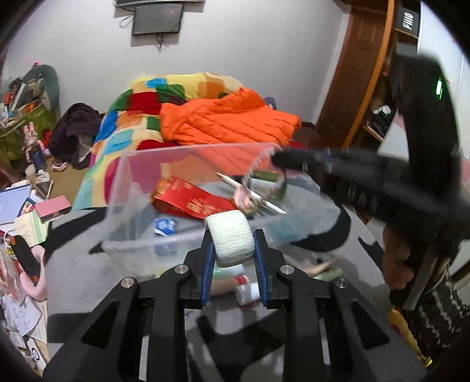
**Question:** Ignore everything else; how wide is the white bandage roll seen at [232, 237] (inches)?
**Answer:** 1.0 in.

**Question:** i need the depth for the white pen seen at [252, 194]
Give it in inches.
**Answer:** 11.0 in.

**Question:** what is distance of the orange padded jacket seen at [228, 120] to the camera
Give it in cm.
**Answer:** 55.2 cm.

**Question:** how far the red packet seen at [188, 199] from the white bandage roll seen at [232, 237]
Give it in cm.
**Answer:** 16.0 cm.

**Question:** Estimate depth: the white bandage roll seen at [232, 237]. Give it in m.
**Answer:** 0.104 m.

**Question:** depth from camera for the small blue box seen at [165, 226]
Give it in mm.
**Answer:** 216 mm.

